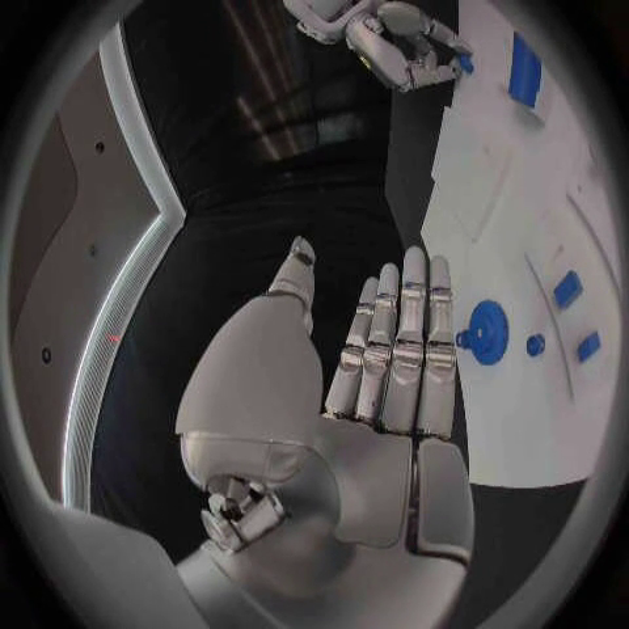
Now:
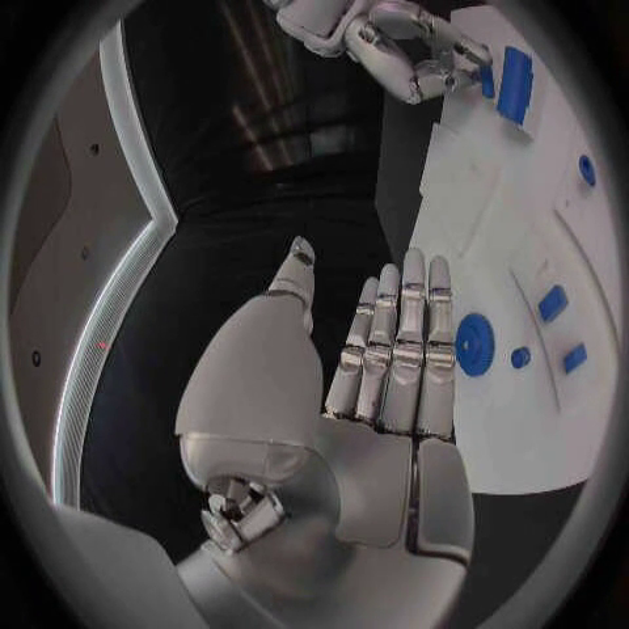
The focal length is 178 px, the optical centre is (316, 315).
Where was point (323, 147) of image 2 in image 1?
[330, 135]
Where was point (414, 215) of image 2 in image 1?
[426, 201]
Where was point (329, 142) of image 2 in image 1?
[337, 129]
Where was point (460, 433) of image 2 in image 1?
[472, 423]
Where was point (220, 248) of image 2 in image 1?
[229, 239]
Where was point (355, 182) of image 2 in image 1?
[364, 170]
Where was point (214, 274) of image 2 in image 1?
[223, 265]
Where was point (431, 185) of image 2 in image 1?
[442, 170]
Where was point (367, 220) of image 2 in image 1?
[376, 208]
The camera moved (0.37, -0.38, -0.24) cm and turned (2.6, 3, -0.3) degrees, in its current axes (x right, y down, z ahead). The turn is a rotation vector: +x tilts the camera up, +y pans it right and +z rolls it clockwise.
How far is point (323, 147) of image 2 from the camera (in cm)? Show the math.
In image 1: (330, 135)
Lens distortion: too large to triangulate
Depth by eye ≈ 97.7 cm
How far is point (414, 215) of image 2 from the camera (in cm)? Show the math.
In image 1: (426, 201)
Lens distortion: too large to triangulate
Depth by eye ≈ 32.4 cm
